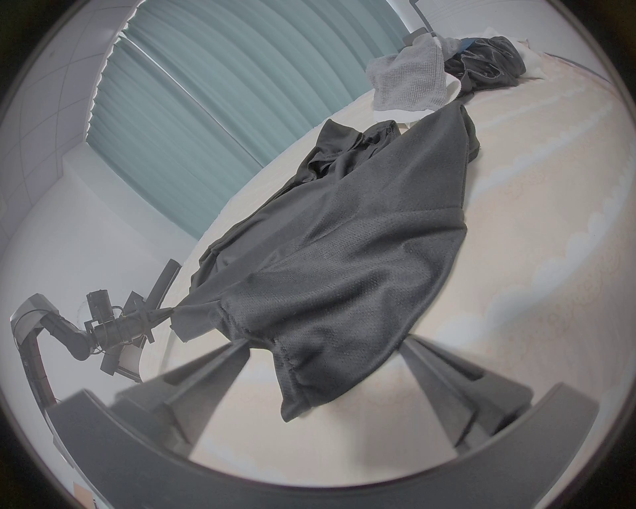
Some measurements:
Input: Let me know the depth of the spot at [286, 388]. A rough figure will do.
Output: approximately 9 cm
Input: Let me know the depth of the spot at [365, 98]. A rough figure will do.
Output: approximately 61 cm
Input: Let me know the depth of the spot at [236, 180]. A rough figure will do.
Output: approximately 162 cm
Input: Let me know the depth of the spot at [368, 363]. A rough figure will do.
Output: approximately 8 cm
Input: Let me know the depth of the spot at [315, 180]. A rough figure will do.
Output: approximately 25 cm
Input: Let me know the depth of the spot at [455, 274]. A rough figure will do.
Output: approximately 8 cm
